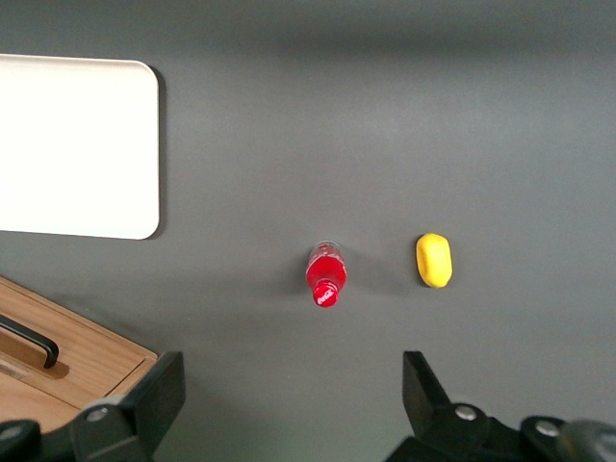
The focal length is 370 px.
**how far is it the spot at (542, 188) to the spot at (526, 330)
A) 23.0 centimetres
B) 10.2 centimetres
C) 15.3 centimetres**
A)

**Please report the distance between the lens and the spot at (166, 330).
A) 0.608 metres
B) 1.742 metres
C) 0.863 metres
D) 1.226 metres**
A)

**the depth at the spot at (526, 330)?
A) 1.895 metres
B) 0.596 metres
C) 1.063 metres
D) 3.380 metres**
B)

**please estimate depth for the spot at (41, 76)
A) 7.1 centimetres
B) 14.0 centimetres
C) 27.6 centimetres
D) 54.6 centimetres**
D)

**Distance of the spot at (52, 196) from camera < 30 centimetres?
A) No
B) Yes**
A)

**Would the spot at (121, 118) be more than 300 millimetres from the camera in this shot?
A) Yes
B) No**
A)

